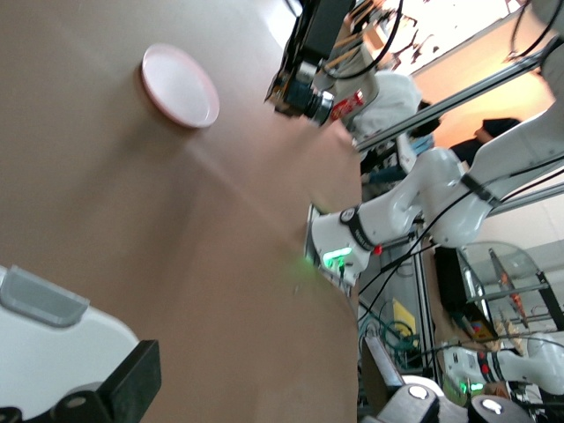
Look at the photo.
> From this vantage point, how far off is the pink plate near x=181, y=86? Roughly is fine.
75 centimetres.
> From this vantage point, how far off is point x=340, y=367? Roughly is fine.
84 centimetres.
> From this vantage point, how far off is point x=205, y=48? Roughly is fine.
90 centimetres.
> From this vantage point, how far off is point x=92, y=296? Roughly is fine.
45 centimetres.
